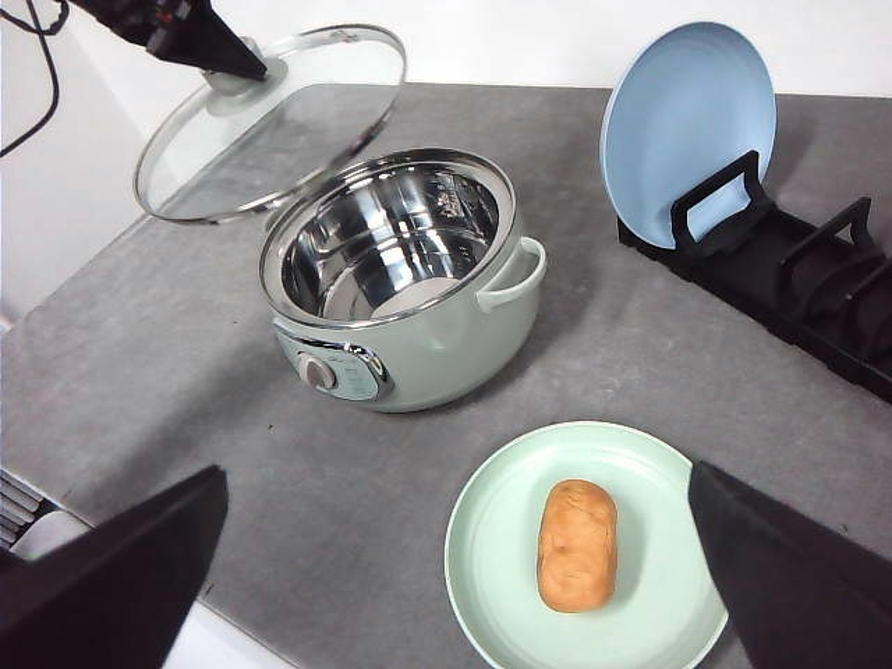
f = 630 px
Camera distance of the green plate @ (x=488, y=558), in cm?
46.8 cm
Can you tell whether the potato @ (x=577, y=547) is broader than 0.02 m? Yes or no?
yes
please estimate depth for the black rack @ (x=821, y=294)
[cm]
53.4 cm
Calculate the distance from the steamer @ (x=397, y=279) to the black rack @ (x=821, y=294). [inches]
15.6 in
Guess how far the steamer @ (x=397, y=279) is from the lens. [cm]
67.4 cm
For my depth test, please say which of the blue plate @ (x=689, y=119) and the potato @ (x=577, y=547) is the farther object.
the blue plate
